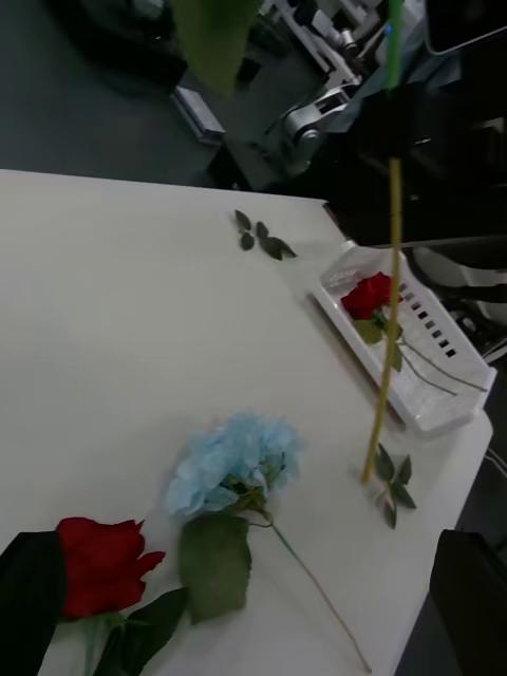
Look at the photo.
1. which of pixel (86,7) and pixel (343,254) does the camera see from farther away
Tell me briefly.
Pixel (86,7) is more distant.
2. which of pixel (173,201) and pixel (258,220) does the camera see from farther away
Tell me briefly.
Pixel (258,220) is more distant.
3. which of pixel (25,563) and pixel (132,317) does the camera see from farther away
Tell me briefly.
Pixel (132,317) is more distant.
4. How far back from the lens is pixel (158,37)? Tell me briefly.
251.6 centimeters from the camera.
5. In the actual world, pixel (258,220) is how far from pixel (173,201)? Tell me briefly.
Around 20.2 centimeters, point to point.
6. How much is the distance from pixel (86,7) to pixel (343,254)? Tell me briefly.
I'd say 238.5 centimeters.
